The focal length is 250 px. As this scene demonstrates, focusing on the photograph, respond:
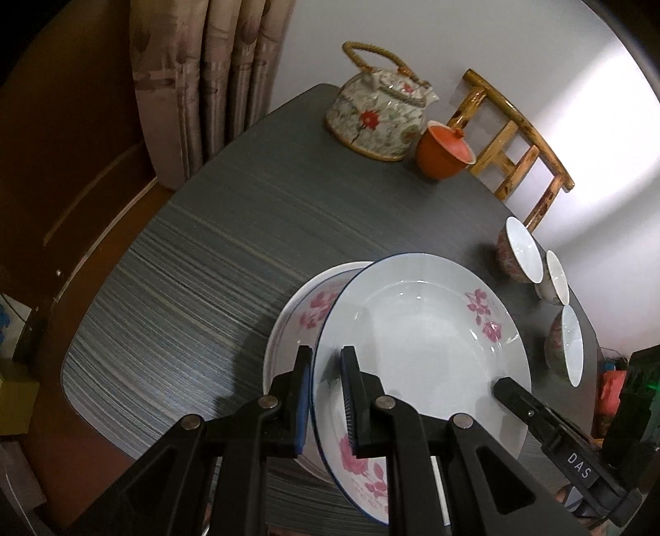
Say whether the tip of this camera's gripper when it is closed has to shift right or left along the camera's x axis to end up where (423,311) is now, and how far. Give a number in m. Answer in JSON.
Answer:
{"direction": "right", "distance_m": 0.067}

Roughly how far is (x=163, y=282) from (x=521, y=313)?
1.562 feet

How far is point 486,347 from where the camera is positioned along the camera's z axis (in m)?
0.169

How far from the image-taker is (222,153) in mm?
237

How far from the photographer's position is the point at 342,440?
108 mm

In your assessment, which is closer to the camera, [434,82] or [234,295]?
[234,295]

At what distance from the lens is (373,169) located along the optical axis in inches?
11.96

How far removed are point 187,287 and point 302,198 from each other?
143 millimetres

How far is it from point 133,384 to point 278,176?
0.240m

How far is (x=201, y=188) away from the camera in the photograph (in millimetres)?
216

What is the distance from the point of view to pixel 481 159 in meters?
0.472

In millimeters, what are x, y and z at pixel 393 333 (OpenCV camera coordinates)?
(42, 30, 151)

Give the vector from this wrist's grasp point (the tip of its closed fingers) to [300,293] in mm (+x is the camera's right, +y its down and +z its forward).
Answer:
(-18, -29, 47)

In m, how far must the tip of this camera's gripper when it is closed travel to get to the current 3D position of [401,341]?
0.053

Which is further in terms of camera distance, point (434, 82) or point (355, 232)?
point (434, 82)

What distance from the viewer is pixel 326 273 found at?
0.188m

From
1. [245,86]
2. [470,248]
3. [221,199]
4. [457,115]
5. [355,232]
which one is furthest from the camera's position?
[245,86]

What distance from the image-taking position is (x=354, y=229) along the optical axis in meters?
0.257

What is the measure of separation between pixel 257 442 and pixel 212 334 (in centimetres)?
13.7

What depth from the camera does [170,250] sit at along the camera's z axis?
0.187 metres

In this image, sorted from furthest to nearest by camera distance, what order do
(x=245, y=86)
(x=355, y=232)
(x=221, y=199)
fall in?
(x=245, y=86)
(x=355, y=232)
(x=221, y=199)

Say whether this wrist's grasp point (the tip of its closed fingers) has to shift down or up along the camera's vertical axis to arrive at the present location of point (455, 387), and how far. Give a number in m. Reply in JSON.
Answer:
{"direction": "down", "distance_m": 0.041}

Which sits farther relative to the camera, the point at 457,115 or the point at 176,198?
the point at 457,115

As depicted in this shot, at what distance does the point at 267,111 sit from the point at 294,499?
981 millimetres

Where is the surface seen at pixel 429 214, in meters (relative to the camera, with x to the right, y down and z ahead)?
(0.138, -0.093, 0.309)

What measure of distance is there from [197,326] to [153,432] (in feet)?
0.312

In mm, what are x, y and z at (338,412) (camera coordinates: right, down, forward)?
(6, 62, 112)
